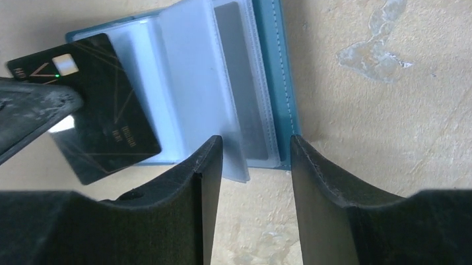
Pushing the dark credit card near [100, 114] in a straight line until it touches the grey card near [241, 80]: which way does the dark credit card near [100, 114] travel in the camera's view, left or right?
right
Moving a pointer rightward across the image, is the grey card near [241, 80] reached after the dark credit card near [100, 114]?
yes
